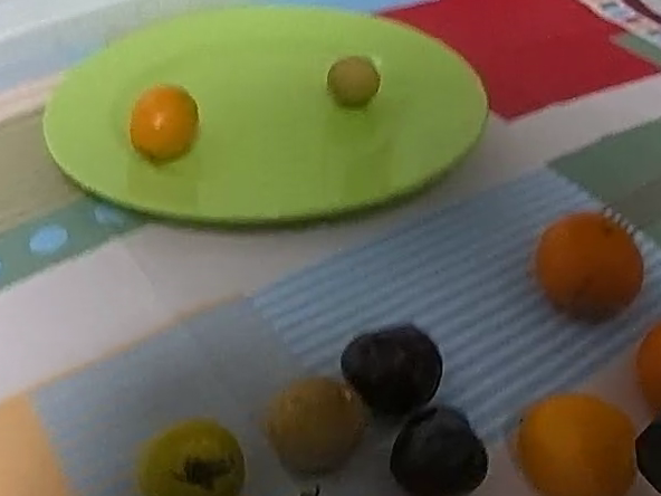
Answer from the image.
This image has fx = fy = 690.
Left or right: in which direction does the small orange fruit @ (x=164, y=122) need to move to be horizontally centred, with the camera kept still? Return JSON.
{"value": "right"}
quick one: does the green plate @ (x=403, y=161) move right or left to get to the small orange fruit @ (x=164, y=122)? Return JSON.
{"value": "left"}
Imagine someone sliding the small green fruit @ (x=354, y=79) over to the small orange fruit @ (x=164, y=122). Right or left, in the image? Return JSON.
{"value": "left"}
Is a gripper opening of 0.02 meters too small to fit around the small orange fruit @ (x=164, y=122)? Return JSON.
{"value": true}
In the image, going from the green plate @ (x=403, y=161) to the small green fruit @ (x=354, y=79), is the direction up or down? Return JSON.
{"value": "up"}
